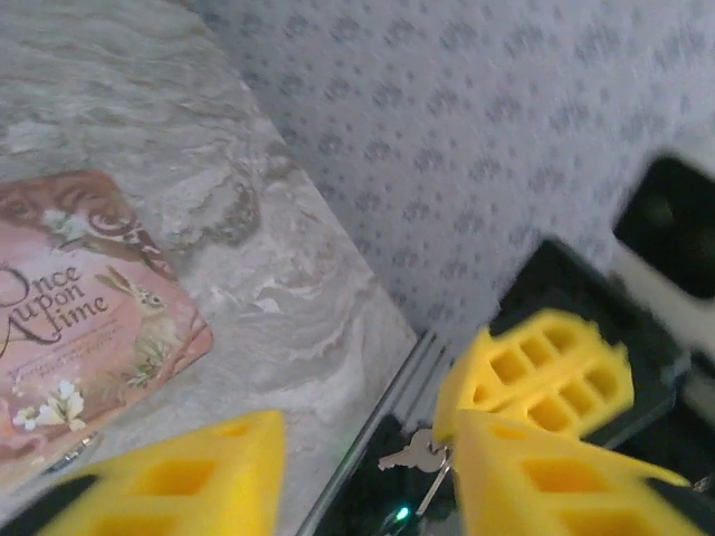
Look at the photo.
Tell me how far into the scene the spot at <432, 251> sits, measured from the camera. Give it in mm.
Close to 738 millimeters.

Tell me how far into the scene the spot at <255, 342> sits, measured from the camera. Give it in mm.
Close to 504 millimeters.

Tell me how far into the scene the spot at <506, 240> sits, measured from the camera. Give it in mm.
Close to 677 millimeters.

